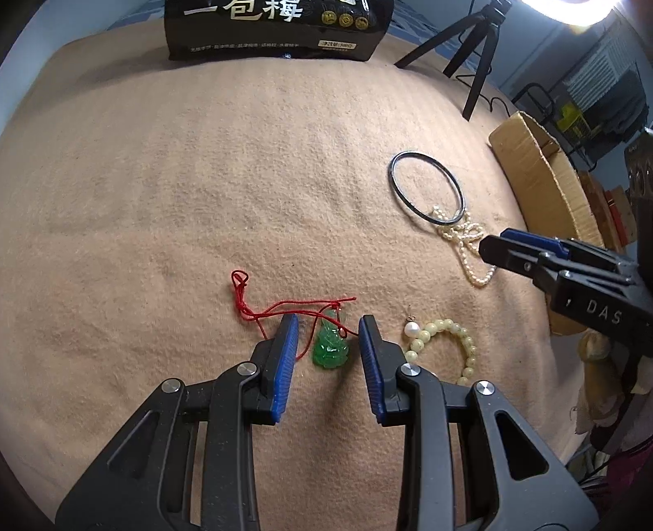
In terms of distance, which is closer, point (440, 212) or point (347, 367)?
point (347, 367)

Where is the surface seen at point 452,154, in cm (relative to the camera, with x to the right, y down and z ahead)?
(12.4, -10.8, 21.0)

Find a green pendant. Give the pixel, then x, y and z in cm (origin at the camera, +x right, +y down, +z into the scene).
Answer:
[331, 347], at (0.2, 4.2, 12.4)

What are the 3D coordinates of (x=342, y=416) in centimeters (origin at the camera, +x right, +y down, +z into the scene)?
(0.8, 7.8, 11.5)

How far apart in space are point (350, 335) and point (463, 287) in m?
0.093

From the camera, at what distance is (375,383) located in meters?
0.075

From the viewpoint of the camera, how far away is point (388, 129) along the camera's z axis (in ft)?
0.633

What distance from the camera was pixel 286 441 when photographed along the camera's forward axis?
0.340ft

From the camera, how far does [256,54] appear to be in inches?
7.33

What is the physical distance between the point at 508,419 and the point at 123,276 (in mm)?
172

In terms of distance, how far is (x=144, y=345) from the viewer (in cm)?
9.7

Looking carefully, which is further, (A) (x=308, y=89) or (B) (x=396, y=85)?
(B) (x=396, y=85)

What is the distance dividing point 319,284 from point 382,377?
6.9cm

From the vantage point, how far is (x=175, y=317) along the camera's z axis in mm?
107

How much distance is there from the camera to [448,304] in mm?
153

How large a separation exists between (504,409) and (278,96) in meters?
0.234

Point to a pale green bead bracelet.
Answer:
(442, 324)

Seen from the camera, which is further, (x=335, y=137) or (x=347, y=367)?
(x=335, y=137)

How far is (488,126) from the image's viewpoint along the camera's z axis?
28.1 centimetres
